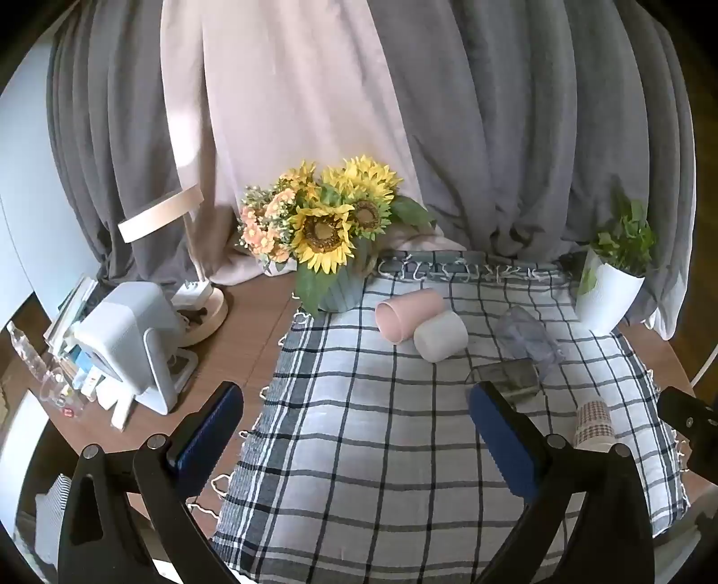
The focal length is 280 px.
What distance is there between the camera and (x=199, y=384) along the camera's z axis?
16.42 inches

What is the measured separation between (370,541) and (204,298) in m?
0.554

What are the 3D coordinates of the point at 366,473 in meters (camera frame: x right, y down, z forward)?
(0.014, 0.204, 0.289)

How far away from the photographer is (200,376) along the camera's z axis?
0.432 metres

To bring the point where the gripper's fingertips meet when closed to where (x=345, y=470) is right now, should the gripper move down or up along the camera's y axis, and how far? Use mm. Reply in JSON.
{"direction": "down", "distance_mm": 167}

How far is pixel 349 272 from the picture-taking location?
46.9 centimetres

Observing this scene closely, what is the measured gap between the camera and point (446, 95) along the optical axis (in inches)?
13.64

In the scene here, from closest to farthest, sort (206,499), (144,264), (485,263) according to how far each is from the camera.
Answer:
(206,499) → (485,263) → (144,264)

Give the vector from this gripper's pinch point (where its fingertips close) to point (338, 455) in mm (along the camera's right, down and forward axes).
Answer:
(-21, 155, 181)

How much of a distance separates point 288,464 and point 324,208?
33.1 centimetres

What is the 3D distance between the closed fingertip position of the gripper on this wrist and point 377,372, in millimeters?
291

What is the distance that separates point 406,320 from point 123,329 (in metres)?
0.422

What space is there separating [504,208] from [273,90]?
0.506 meters

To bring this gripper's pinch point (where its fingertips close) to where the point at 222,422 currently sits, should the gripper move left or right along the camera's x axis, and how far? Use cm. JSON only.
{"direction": "left", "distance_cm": 4.5}

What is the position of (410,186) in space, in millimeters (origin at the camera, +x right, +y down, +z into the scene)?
(111, -237, 508)

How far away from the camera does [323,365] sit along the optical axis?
0.433 metres

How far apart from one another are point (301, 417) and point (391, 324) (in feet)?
0.688

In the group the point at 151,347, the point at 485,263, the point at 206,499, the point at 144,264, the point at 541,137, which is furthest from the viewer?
the point at 144,264

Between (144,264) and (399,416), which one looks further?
(144,264)

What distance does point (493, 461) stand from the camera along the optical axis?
0.275 metres

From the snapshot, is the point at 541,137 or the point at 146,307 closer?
the point at 146,307

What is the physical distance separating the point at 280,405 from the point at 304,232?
24.7 centimetres

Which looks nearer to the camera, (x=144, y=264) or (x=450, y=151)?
(x=450, y=151)

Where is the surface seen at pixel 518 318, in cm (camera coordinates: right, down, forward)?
(25.7, 2.1, 38.1)

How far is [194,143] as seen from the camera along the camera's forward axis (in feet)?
1.479

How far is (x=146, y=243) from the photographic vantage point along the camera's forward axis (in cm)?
59.4

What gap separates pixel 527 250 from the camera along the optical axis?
51.7 centimetres
